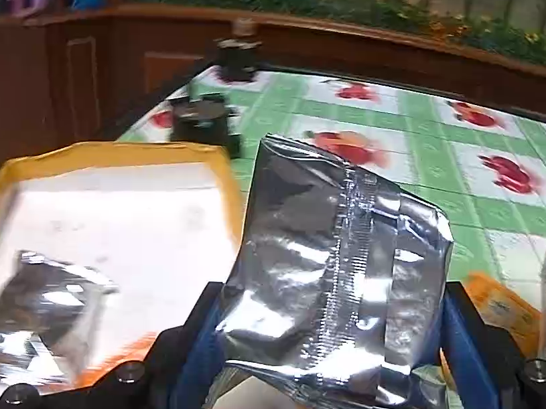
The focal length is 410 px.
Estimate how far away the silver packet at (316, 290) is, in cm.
11.1
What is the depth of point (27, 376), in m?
0.145
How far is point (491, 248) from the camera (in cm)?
34.0
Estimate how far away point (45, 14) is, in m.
1.090
